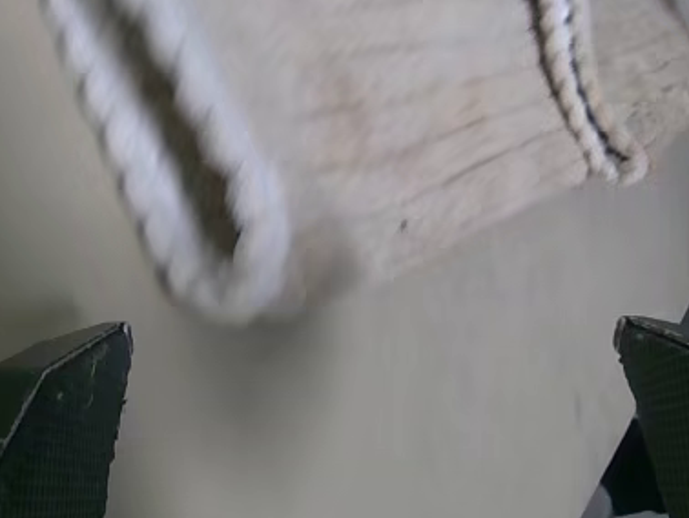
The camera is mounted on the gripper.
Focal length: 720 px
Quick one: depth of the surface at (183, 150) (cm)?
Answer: roughly 12.7 centimetres
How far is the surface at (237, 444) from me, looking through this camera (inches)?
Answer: roughly 5.1 inches
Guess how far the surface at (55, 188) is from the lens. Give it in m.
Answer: roughly 0.113 metres
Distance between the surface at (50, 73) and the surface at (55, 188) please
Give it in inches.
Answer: roughly 0.8 inches
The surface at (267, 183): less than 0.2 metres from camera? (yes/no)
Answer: yes
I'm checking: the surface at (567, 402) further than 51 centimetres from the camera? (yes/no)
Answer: no
